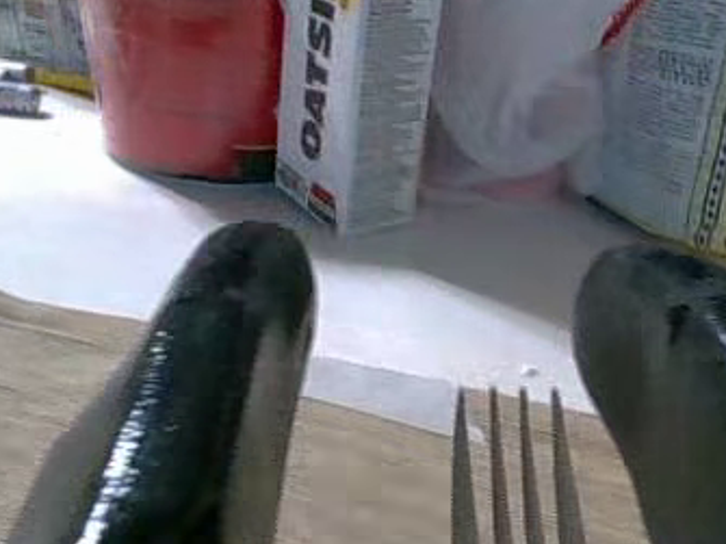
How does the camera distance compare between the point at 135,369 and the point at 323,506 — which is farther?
the point at 323,506

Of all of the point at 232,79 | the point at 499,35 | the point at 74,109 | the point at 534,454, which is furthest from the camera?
the point at 74,109

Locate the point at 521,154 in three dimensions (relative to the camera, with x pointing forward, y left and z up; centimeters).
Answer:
(31.1, -5.7, 4.3)

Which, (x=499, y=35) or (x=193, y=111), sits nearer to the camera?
(x=499, y=35)

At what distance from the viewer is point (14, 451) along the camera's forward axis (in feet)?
0.580

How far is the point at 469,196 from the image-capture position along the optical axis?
0.333m

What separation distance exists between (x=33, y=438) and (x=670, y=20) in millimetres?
232

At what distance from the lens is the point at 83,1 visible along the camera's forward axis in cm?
33.2

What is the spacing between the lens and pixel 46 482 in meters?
0.063

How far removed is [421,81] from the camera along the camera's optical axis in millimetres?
280

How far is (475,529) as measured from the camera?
0.551 ft

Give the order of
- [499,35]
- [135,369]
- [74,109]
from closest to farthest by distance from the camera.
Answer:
1. [135,369]
2. [499,35]
3. [74,109]

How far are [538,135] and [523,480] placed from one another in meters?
0.157

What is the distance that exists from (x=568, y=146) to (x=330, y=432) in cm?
16.9

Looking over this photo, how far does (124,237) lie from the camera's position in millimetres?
280

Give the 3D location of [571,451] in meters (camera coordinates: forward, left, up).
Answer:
(0.193, -0.046, -0.039)

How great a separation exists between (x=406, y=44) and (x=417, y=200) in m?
0.069

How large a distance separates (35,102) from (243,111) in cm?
13.8

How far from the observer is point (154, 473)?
6.1cm

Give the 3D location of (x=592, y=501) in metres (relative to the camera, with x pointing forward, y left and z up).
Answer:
(0.178, -0.047, -0.046)

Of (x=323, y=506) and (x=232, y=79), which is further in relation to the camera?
(x=232, y=79)

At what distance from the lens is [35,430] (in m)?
0.184

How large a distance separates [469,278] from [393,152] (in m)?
0.051
